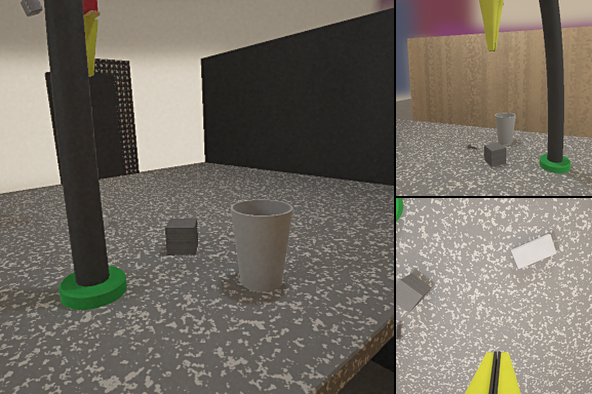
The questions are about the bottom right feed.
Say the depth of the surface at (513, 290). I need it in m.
I'd say 0.443 meters.
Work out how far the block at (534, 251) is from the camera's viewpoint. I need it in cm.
Estimated at 38.4 centimeters.
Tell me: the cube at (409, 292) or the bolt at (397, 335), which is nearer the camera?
Looks like the cube.
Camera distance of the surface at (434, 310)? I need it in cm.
It's about 47.2 centimeters away.
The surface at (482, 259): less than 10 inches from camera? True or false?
false
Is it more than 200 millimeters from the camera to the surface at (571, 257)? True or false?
true
